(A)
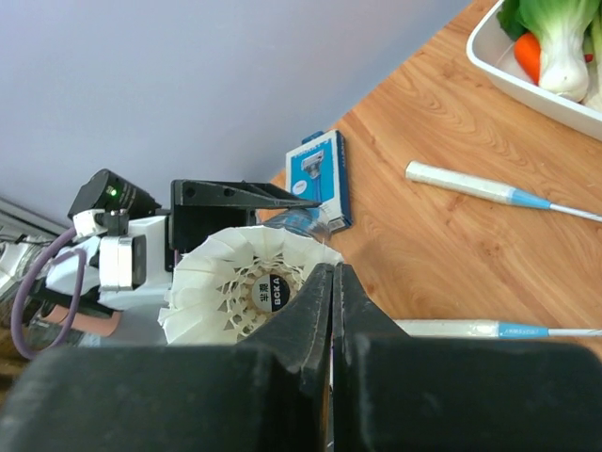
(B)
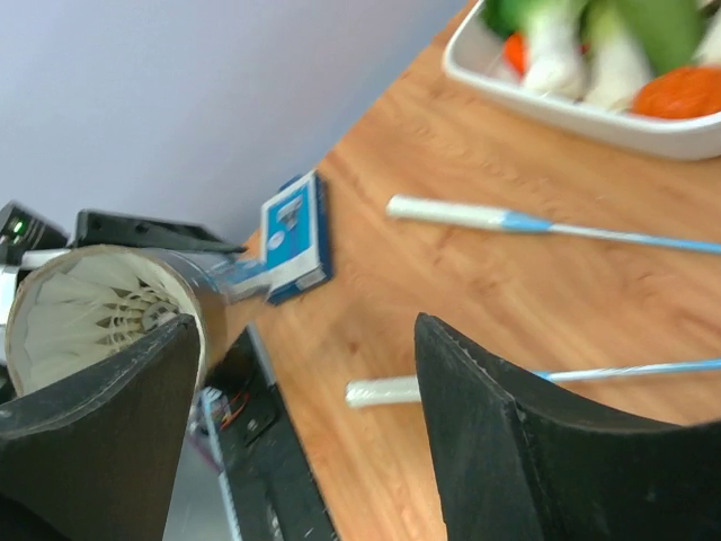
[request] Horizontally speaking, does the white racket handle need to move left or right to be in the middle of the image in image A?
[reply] left
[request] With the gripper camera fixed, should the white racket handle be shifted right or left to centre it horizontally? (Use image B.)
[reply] left
